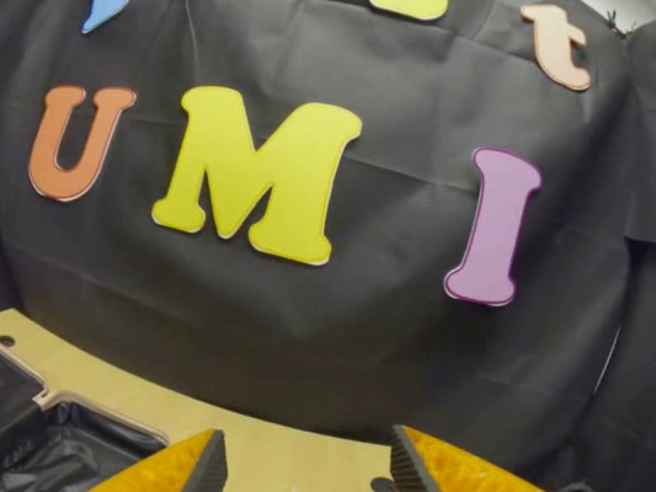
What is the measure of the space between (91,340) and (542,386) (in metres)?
1.060

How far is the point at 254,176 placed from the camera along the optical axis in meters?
0.764

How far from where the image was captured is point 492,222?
2.383ft

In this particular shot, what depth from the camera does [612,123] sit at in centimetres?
77.4

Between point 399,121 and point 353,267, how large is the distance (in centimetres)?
33.2

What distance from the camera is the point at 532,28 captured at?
748mm

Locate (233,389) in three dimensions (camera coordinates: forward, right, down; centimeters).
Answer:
(78.6, -19.7, 33.9)

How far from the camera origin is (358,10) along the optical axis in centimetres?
76.0

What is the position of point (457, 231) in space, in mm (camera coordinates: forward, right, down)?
(721, 238, -34)

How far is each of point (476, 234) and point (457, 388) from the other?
0.358 meters

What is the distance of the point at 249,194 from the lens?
0.765 m

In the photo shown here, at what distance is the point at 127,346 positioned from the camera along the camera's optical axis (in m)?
0.817

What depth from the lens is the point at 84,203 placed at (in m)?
0.830

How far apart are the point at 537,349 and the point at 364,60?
2.547ft

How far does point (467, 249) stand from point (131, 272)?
2.271 ft

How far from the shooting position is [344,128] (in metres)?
0.744

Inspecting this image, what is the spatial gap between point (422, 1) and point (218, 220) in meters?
0.727

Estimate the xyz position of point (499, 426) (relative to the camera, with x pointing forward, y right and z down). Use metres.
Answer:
(0.764, 0.394, 0.441)
